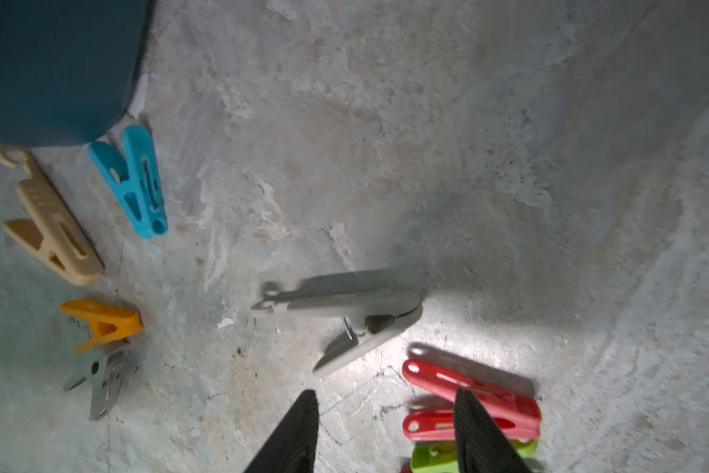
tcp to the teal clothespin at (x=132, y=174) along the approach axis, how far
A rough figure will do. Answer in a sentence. Along the tool axis, the teal clothespin at (x=132, y=174) sits beyond the tool tip by 7 centimeters.
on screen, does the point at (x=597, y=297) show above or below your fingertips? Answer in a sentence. The point at (x=597, y=297) appears above the fingertips in the image.
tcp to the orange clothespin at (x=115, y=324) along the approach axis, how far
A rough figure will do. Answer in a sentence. Along the tool axis, the orange clothespin at (x=115, y=324) sits beyond the tool tip by 6 centimeters.
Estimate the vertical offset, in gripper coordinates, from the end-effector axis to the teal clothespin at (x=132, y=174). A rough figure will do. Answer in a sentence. The TCP, moving up or down in the end effector's frame to center on the teal clothespin at (x=132, y=174), needs to go 5 centimeters up.
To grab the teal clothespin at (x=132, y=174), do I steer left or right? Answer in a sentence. To grasp the teal clothespin at (x=132, y=174), the jaws have to slide left.
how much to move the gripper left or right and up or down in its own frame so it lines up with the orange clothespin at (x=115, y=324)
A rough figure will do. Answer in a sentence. To line the gripper up with the orange clothespin at (x=115, y=324) in its own frame, it should move 15 centimeters to the left and 2 centimeters down.
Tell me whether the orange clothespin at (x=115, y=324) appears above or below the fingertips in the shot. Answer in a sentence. The orange clothespin at (x=115, y=324) appears above the fingertips in the shot.
